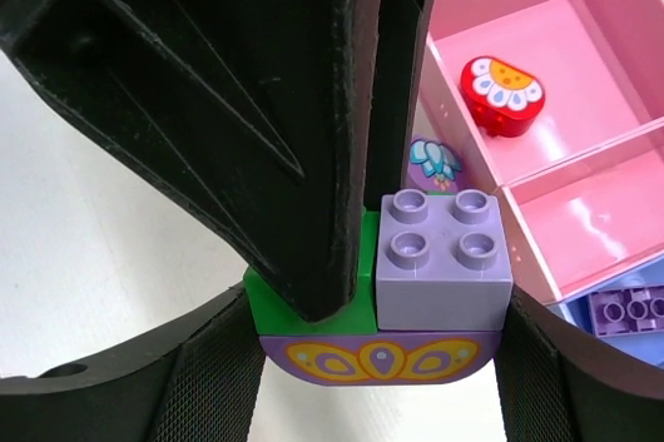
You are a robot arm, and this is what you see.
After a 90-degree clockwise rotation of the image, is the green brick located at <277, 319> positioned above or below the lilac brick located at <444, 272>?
above
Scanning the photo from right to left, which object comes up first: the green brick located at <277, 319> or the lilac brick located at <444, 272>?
the lilac brick
